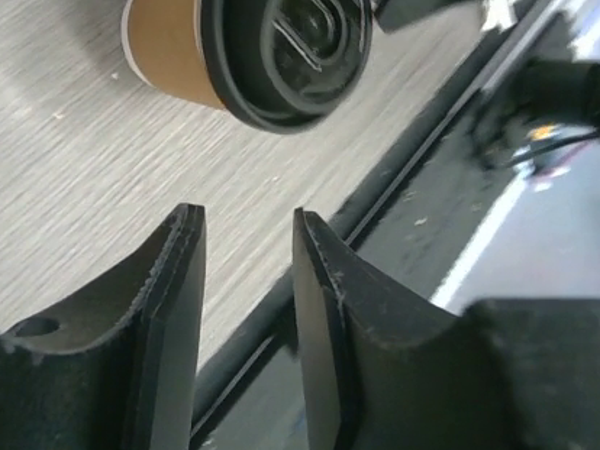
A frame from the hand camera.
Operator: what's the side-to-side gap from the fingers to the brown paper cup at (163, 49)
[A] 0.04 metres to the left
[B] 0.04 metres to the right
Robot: A
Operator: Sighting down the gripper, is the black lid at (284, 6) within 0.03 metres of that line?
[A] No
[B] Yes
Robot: B
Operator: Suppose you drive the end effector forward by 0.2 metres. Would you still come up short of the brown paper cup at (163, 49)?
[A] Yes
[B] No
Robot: B
